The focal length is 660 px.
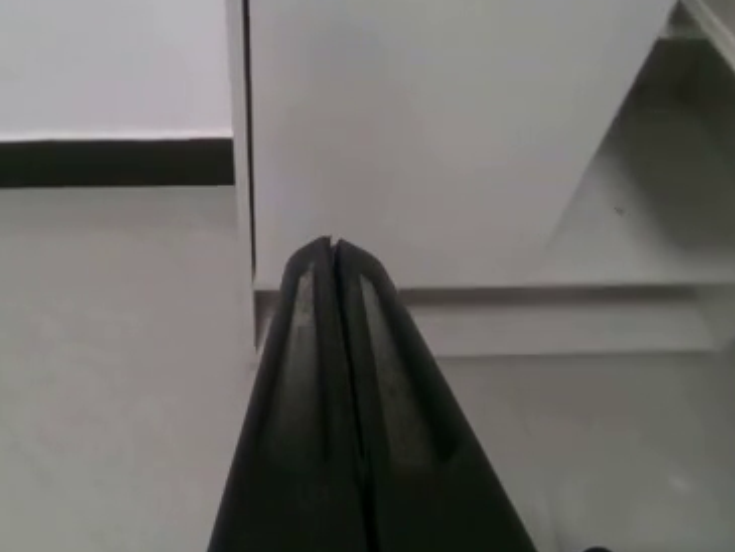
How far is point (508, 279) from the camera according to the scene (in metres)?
0.642

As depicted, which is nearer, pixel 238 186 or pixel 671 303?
pixel 238 186

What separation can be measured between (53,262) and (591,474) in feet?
2.144

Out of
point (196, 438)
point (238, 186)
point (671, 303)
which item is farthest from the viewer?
point (671, 303)

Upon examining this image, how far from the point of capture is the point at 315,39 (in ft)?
1.355

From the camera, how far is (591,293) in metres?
0.771

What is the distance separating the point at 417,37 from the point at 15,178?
0.611 meters

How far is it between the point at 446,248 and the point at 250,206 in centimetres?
18.3

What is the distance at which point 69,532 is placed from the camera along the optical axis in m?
0.578

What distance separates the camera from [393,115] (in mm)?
471

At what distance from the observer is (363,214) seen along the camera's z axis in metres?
0.543

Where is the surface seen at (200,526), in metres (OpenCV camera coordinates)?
(-0.162, 0.241, 0.602)

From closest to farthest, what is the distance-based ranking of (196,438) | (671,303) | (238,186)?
(238,186)
(196,438)
(671,303)

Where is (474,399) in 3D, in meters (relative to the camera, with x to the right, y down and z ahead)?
(0.113, 0.136, 0.732)

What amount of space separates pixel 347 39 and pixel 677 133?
0.514 meters

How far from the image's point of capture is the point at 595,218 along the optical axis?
0.703 m

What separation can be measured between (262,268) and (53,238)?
14.12 inches

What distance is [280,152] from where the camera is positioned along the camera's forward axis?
47.9cm

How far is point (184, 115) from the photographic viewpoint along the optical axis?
0.783 m

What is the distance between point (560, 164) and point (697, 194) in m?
0.285

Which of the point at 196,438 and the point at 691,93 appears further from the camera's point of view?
the point at 691,93

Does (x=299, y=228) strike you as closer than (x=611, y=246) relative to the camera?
Yes

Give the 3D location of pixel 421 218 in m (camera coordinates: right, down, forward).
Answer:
(0.042, -0.048, 0.558)
